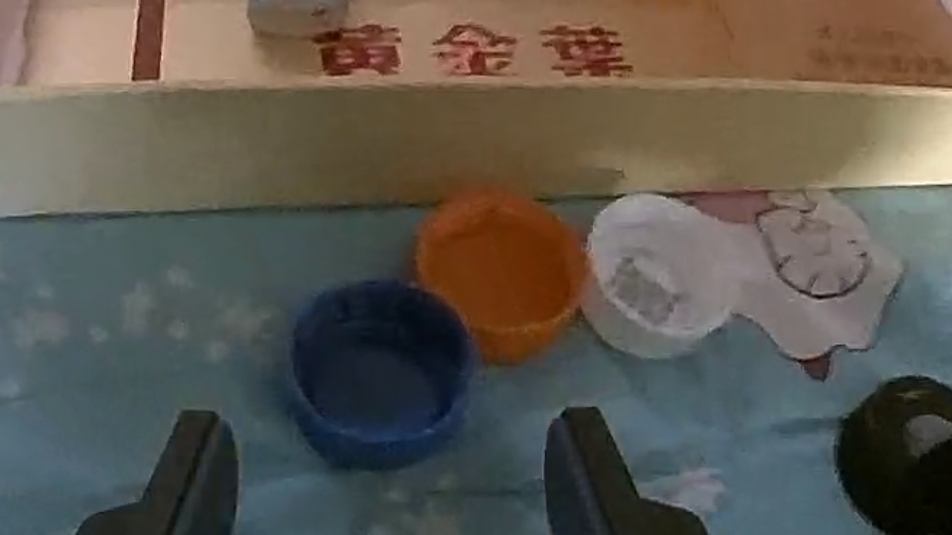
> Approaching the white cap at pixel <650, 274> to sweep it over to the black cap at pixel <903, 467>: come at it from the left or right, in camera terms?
left
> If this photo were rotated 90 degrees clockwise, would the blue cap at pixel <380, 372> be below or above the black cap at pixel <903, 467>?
above
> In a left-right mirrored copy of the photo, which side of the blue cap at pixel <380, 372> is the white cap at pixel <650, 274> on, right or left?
left
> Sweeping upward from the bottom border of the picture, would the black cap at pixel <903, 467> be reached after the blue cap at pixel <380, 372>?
no
